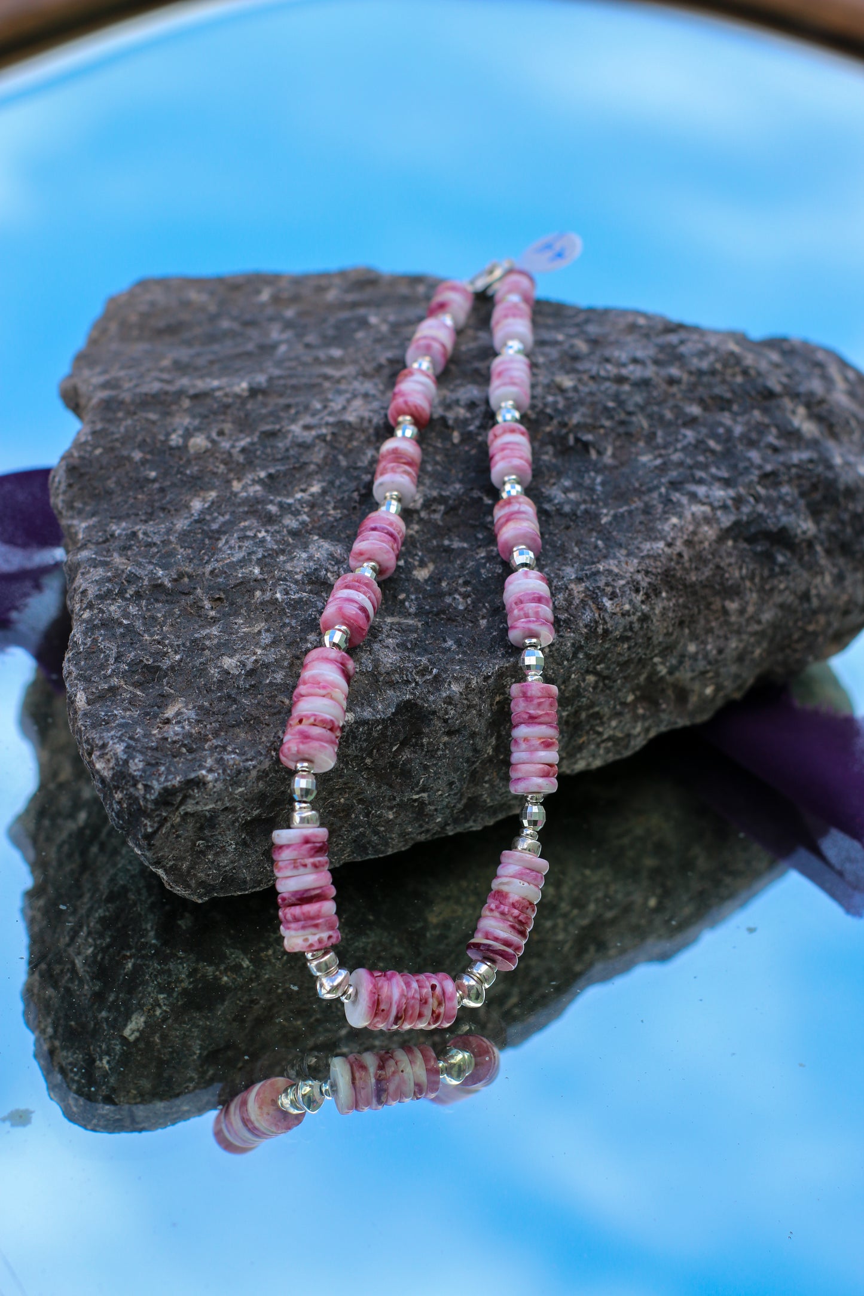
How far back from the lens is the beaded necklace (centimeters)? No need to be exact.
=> The beaded necklace sits 29cm from the camera.
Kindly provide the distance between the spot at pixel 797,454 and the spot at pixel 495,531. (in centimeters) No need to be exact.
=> In the real scene, the spot at pixel 797,454 and the spot at pixel 495,531 are separated by 6cm, point to point.
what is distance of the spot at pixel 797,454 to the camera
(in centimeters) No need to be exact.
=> The camera's distance to the spot at pixel 797,454 comes out to 34cm.
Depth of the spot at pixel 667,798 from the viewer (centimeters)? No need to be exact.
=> From the viewpoint of this photo, the spot at pixel 667,798 is 33cm away.
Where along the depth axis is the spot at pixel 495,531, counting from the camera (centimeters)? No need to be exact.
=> From the lens, the spot at pixel 495,531 is about 32cm away.
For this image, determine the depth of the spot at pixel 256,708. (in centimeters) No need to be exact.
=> The camera's distance to the spot at pixel 256,708 comes out to 29cm.
